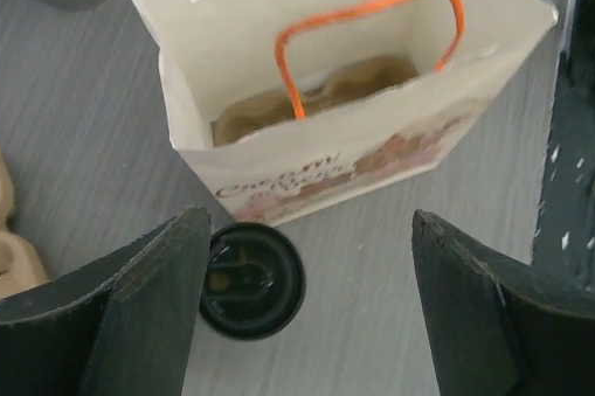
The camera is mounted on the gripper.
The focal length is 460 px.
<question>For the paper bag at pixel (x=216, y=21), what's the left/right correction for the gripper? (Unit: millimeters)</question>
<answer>left 68</answer>
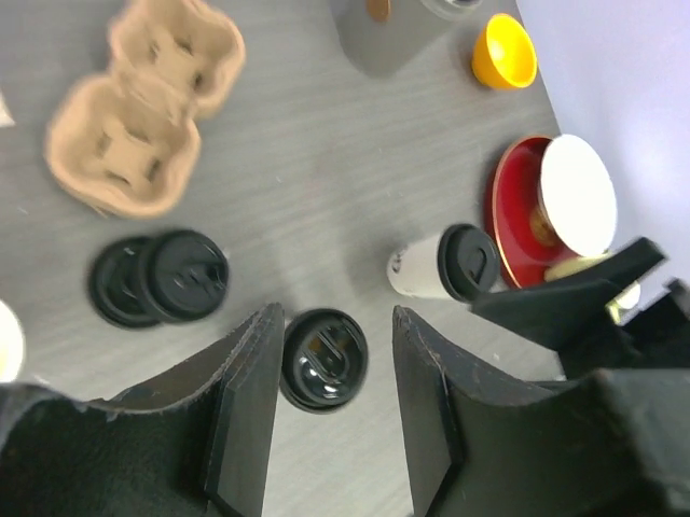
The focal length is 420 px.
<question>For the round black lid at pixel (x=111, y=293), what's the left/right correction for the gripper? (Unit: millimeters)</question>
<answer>left 201</answer>
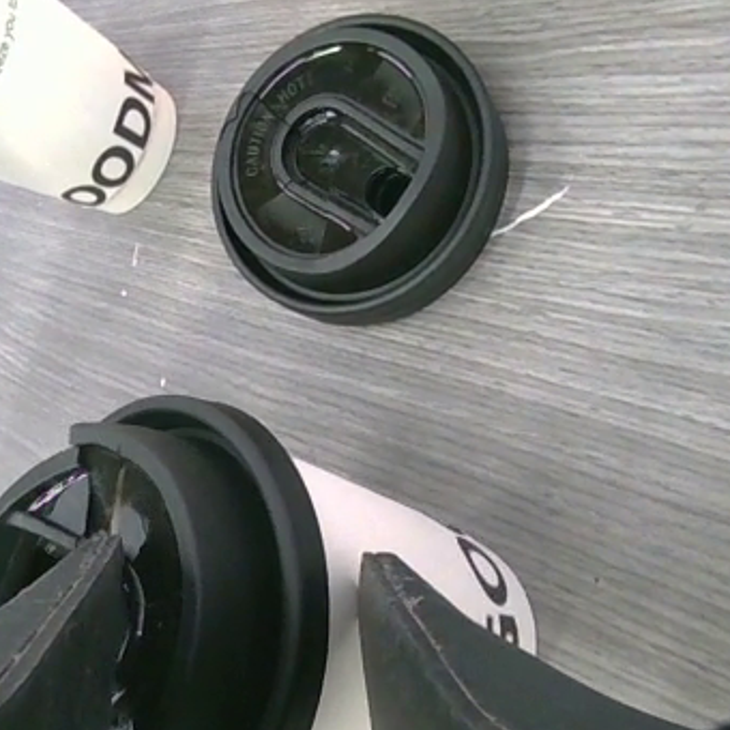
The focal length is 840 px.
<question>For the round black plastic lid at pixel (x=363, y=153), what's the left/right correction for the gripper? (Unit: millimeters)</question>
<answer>right 33</answer>
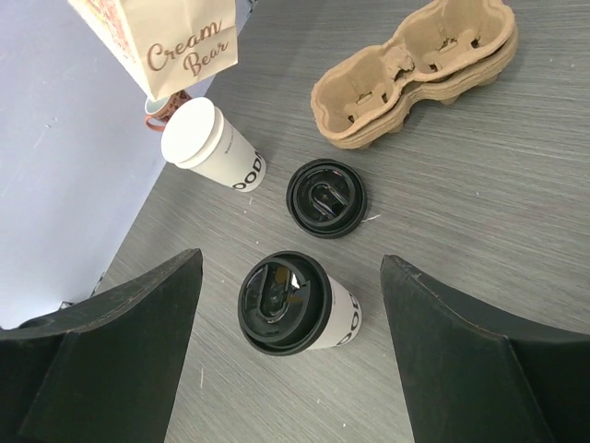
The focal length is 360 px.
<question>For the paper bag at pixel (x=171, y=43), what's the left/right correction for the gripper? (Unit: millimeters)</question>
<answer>left 122</answer>
